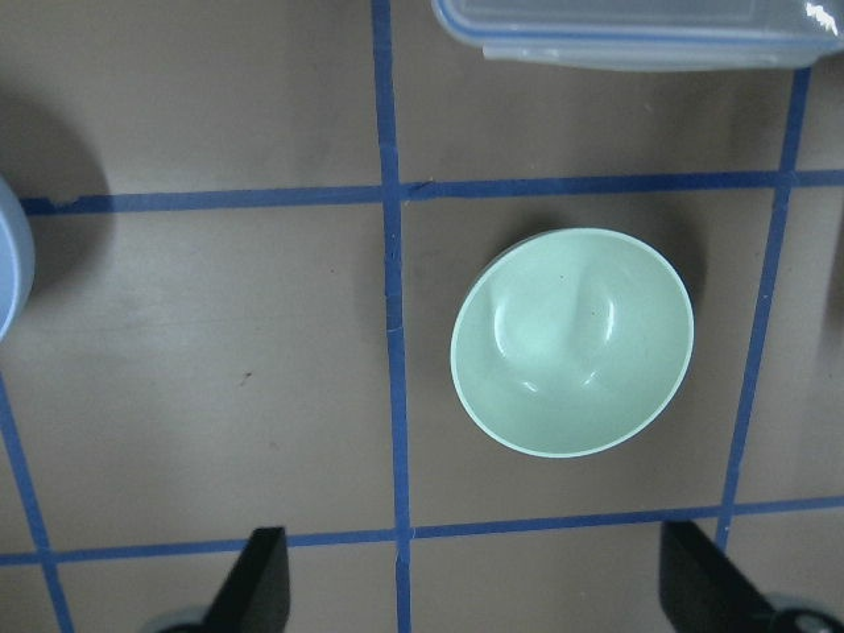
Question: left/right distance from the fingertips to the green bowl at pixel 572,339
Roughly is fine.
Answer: Estimate: 8 centimeters to the right.

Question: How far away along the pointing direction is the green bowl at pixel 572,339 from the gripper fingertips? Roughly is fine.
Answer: 23 centimeters in the pointing direction.

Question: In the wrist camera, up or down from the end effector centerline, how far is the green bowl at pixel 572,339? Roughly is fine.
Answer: That's 2 centimeters up, gripper frame.

